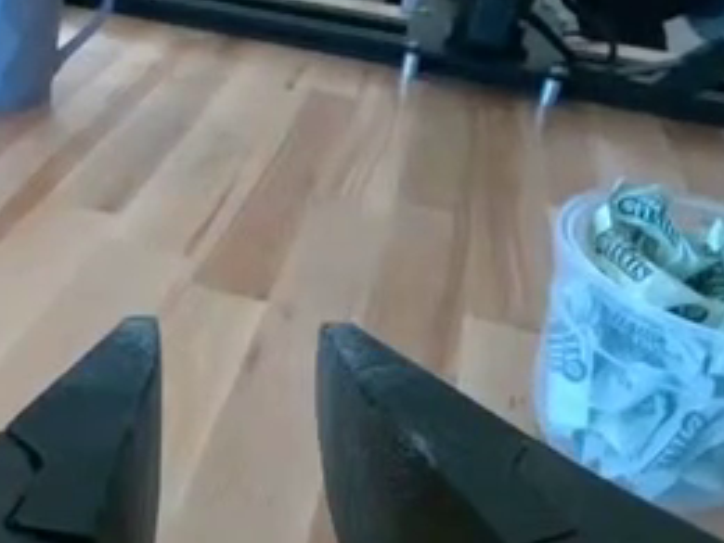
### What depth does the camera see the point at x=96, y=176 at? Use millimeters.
494 mm

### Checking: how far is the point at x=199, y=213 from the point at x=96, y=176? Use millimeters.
67 mm

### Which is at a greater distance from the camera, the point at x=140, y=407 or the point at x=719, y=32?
the point at x=719, y=32

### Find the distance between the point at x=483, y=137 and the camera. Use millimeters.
640 mm

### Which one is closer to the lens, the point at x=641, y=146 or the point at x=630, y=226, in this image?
the point at x=630, y=226

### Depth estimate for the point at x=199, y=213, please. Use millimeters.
481 mm

